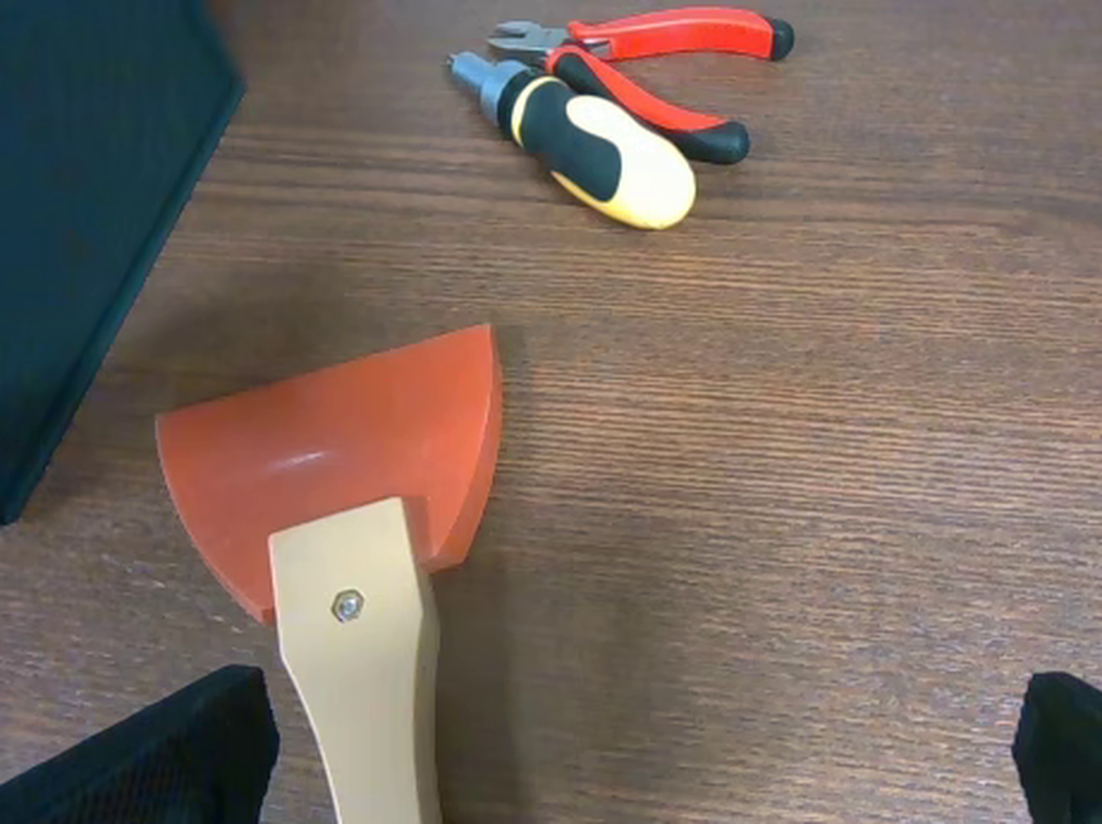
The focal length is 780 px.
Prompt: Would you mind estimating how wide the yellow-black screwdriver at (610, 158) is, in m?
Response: 0.026 metres

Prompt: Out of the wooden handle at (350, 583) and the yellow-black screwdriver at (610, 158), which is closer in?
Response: the wooden handle

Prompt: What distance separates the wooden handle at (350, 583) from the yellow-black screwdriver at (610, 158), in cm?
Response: 13.9 centimetres

